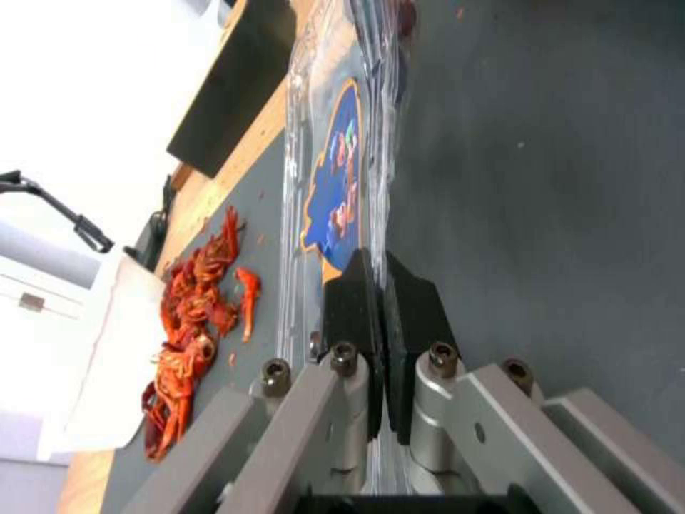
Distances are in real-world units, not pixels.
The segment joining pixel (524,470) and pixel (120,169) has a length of 92.8 cm.
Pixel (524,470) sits 6.2 cm from the camera.
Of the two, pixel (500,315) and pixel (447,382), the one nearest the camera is pixel (447,382).
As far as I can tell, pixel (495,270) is 16.5 cm from the camera.
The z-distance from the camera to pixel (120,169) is 78.7 cm.
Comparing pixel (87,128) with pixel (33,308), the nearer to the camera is pixel (87,128).
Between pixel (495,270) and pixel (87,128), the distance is 84.7 cm.
